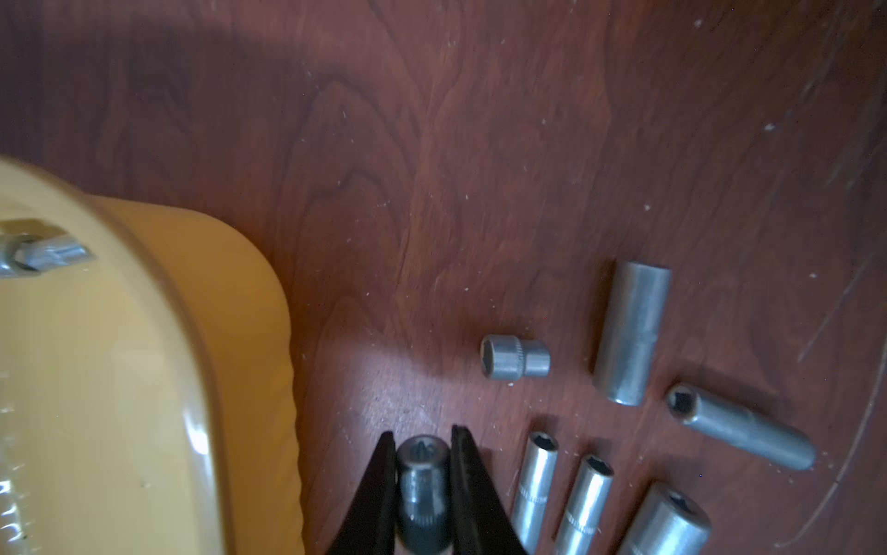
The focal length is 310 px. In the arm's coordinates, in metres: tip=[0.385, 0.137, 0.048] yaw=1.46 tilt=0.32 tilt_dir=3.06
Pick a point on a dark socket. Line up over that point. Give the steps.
Dark socket: pixel (425, 468)
Spot straight below the gripper: (433, 450)
Gap right in the image ≈ -0.002 m
Gap up in the image ≈ 0.009 m (measured in the arm's xy plane; from this camera angle, the point appears below the landing spot)
Image right, in the arm's axes = (cos(yaw), sin(yaw)) = (cos(1.46), sin(1.46)) = (0.111, 0.994)
Image up, in the arm's axes = (-sin(yaw), cos(yaw)) = (-0.994, 0.111)
Move = gap right × image right + gap up × image up = -0.002 × (0.111, 0.994) + 0.009 × (-0.994, 0.111) = (-0.009, -0.001) m
New position = tip + move = (0.385, 0.137) + (-0.009, -0.001) = (0.376, 0.136) m
Length of the move = √((-0.009)² + (-0.001)²) = 0.009 m
Lined up already (within 0.02 m)? 0.009 < 0.02, so yes
